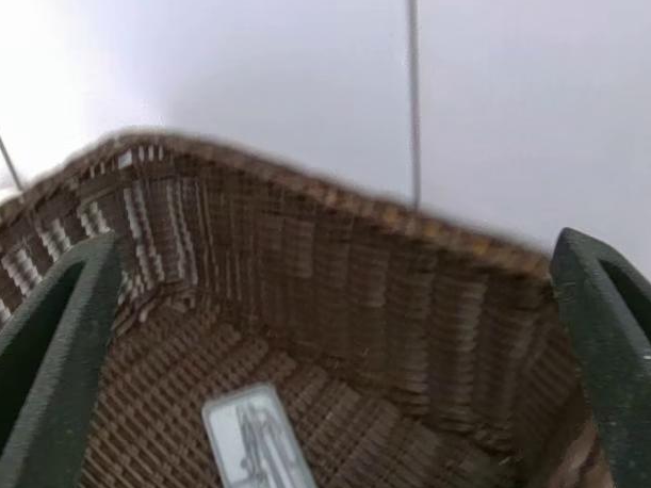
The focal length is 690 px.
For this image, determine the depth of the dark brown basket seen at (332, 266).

approximately 33.1 cm

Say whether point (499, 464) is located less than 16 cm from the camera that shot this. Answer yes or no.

no

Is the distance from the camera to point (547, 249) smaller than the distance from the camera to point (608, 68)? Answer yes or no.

no

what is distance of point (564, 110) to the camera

approximately 23.9 cm

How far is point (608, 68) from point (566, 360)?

approximately 10.8 cm

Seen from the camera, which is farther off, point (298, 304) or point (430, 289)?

point (298, 304)

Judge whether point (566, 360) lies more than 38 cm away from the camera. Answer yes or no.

no

